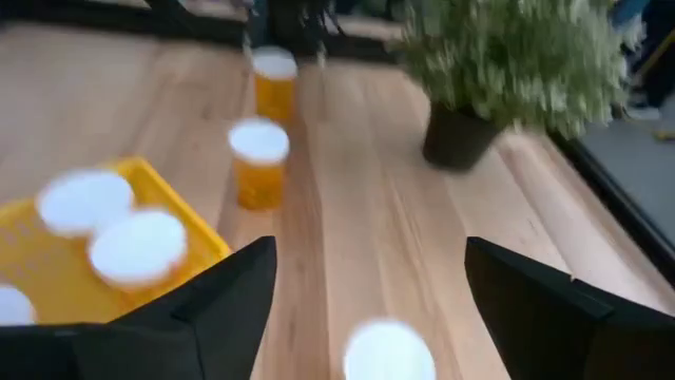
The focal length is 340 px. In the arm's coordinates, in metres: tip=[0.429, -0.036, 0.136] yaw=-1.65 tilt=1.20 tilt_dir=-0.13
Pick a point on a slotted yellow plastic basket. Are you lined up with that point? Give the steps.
Slotted yellow plastic basket: pixel (45, 268)
Where the gripper would land if lowered straight down: (344, 353)
Offset right in the image ≈ -0.195 m
Offset up in the image ≈ 0.067 m
Image right, in the arm's axes = (cos(yaw), sin(yaw)) = (cos(-1.65), sin(-1.65)) = (-0.079, -0.997)
Image up, in the arm's axes = (-sin(yaw), cos(yaw)) = (0.997, -0.079)
Move = offset right × image right + offset up × image up = -0.195 × (-0.079, -0.997) + 0.067 × (0.997, -0.079) = (0.082, 0.189) m
Goal = tip + move = (0.429, -0.036) + (0.082, 0.189) = (0.511, 0.153) m
Distance to move = √(0.082² + 0.189²) = 0.206 m
Lined up (within 0.02 m)? 0.206 ≥ 0.02, so no
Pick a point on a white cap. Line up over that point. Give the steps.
White cap: pixel (256, 136)
Where the gripper would land if lowered straight down: (344, 353)
Offset right in the image ≈ -0.070 m
Offset up in the image ≈ 0.157 m
Image right, in the arm's axes = (cos(yaw), sin(yaw)) = (cos(-1.65), sin(-1.65)) = (-0.079, -0.997)
Image up, in the arm's axes = (-sin(yaw), cos(yaw)) = (0.997, -0.079)
Move = offset right × image right + offset up × image up = -0.070 × (-0.079, -0.997) + 0.157 × (0.997, -0.079) = (0.162, 0.057) m
Goal = tip + move = (0.429, -0.036) + (0.162, 0.057) = (0.591, 0.021) m
Distance to move = √(0.162² + 0.057²) = 0.172 m
Lined up already (within 0.02 m)? 0.172 ≥ 0.02, so no
